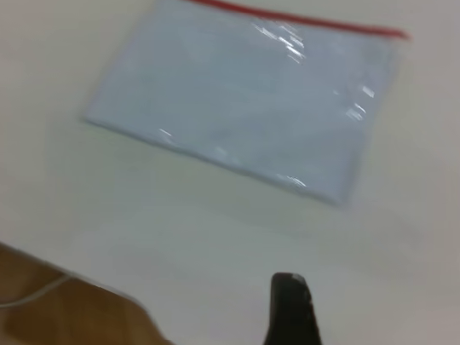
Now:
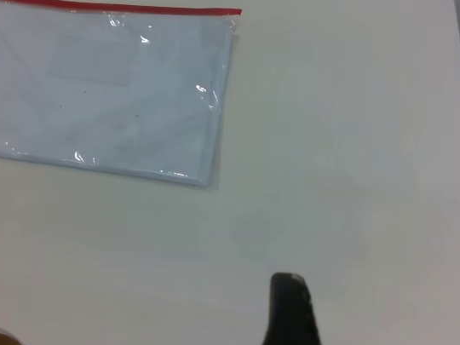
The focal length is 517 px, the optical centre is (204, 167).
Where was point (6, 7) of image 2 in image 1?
[180, 3]
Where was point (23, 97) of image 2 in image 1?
[183, 92]
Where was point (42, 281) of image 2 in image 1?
[175, 266]
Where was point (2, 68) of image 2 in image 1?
[169, 62]
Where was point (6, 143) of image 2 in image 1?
[162, 133]
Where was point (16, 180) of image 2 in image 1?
[166, 168]
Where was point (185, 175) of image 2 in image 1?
[320, 195]
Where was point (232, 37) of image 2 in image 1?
[393, 61]
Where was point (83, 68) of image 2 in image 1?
[240, 72]
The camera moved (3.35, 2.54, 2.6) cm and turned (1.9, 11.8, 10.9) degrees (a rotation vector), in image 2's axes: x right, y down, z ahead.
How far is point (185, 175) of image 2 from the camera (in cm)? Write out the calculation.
Match in image 1: (320, 195)
Lens distortion: small
Corrected for the turn = (320, 195) rotated by (-1.9, -11.8, -10.9) degrees = (217, 199)
Shift in x = 217 - 185 = 32 px
Pixels from centre = 217 - 204 = 13 px
Depth = (focal length * move right - pixels from centre * move ahead) / shift = (517 * 3.35 - 13 * 2.6) / 32 = (1731.95 - 33.8) / 32 = 1698.15 / 32 = 53.1 cm
